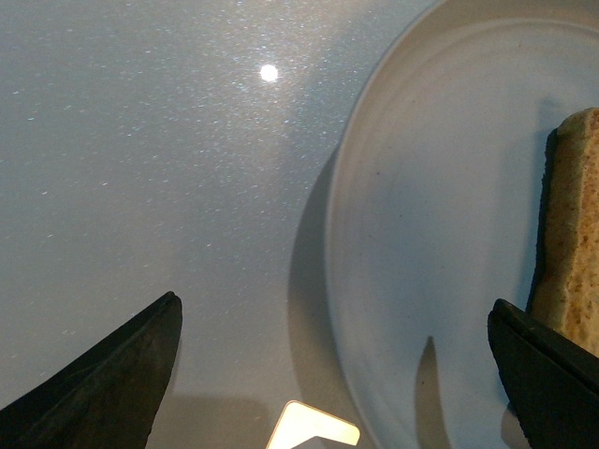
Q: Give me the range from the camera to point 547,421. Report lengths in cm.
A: 8.0 centimetres
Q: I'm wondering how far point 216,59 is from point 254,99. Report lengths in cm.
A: 1.9 centimetres
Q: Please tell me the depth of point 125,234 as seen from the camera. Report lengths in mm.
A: 117 millimetres
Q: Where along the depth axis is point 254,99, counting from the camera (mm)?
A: 128 millimetres
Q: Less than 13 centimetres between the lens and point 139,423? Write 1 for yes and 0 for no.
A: 1
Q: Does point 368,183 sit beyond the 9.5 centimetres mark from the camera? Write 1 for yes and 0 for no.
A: 1
